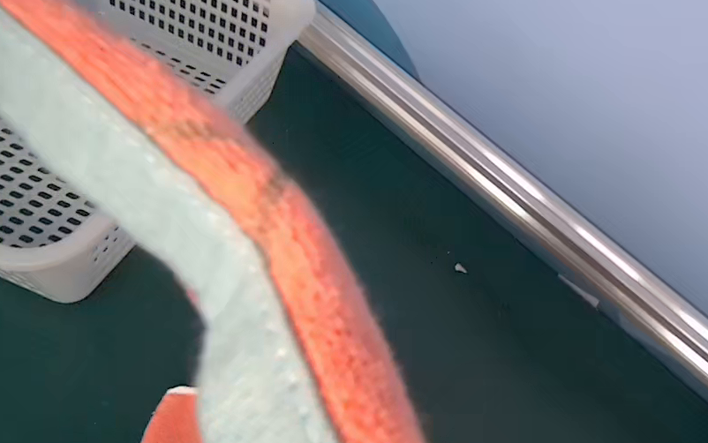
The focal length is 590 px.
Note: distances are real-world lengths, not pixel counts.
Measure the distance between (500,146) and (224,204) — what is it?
1.664ft

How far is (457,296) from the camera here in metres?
0.524

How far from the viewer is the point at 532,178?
1.687 feet

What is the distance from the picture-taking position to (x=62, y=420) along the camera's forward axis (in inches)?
17.04

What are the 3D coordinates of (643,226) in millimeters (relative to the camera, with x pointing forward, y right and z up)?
(475, 251, -2)

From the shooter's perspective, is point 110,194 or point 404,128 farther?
point 404,128

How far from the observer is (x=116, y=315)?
0.484 metres

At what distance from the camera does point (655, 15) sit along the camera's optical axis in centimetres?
39.9

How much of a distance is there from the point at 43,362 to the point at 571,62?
0.437 meters

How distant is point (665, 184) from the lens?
44.3 cm

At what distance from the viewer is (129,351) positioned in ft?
1.532

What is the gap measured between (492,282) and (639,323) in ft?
0.454

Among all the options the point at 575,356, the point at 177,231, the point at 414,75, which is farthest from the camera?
the point at 414,75

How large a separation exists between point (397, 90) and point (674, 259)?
0.952 feet

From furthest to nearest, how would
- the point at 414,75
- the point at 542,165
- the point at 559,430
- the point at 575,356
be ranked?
1. the point at 414,75
2. the point at 542,165
3. the point at 575,356
4. the point at 559,430

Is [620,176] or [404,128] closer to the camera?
[620,176]

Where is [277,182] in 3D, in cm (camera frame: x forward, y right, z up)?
(8.8, -0.9, 0.5)

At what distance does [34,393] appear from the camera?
444mm

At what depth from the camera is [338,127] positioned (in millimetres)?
637

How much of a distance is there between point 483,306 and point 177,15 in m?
0.392

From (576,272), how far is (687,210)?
0.337ft

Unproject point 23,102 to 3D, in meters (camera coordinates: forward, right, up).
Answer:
(0.106, -0.048, 0.016)
